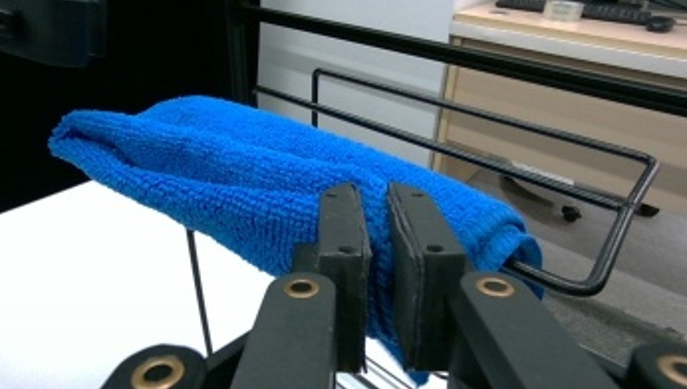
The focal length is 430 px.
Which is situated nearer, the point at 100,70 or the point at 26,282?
the point at 26,282

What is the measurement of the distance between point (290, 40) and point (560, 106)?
40.76 inches

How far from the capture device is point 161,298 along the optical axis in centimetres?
45.0

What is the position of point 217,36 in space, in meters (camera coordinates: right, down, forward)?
(-0.451, -0.564, 1.519)

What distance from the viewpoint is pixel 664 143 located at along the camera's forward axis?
1127 mm

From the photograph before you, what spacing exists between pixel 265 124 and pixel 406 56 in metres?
1.371

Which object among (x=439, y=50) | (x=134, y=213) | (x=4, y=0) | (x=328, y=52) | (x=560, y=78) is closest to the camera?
(x=4, y=0)

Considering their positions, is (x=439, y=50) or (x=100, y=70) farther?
(x=100, y=70)

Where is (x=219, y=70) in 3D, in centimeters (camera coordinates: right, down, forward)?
(-46.2, -46.2, 158.6)

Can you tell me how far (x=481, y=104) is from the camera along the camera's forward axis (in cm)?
139.9

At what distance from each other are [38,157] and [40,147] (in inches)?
1.32

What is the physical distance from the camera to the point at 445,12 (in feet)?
4.258

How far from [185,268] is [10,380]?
0.181 meters

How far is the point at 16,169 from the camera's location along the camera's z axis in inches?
51.62

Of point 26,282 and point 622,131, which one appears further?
point 622,131

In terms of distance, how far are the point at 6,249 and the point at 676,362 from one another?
633 millimetres

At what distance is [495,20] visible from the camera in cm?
124.2

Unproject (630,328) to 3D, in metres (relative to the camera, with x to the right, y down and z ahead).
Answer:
(0.811, 0.379, 1.237)

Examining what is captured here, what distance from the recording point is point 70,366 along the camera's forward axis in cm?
37.8

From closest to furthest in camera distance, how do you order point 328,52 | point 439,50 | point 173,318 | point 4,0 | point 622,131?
point 4,0, point 173,318, point 439,50, point 622,131, point 328,52

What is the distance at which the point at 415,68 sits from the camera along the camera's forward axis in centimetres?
144.4

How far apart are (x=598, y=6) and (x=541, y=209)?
2.476 ft

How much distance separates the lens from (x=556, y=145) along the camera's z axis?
1299mm
